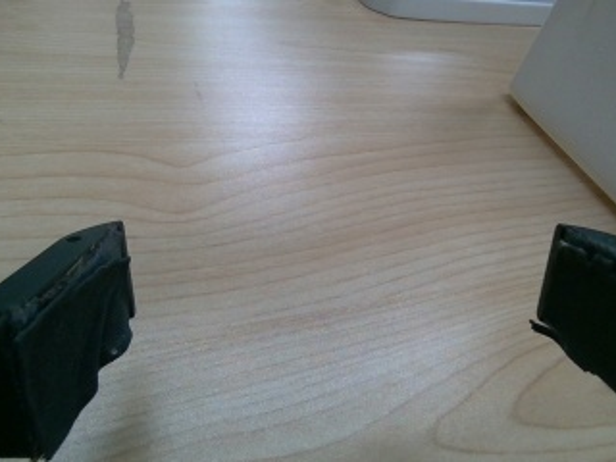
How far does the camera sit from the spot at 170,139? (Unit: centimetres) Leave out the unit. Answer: 16.6
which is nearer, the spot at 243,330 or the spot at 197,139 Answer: spot at 243,330
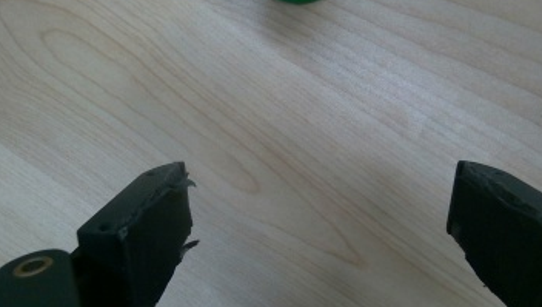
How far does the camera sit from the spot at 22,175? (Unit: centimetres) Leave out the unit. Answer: 13.8
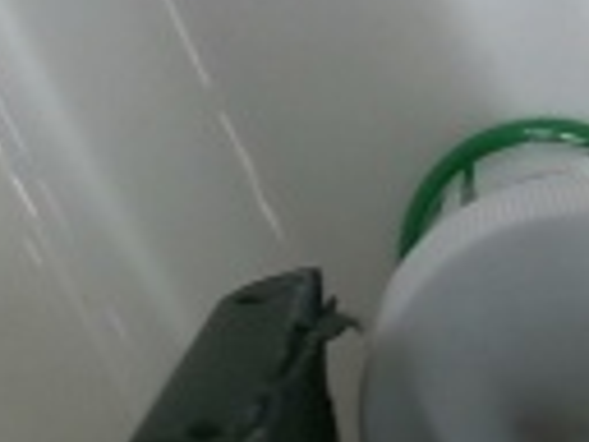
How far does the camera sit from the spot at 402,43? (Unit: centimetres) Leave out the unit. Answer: 13.5
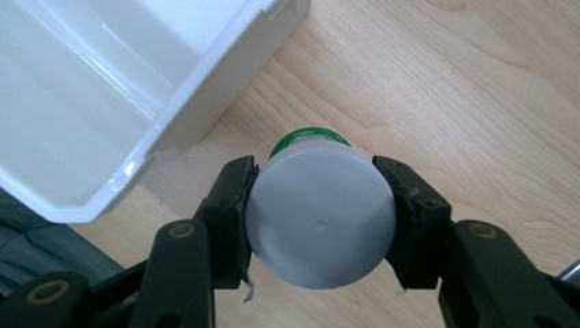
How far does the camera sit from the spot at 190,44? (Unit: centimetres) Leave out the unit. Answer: 22.6
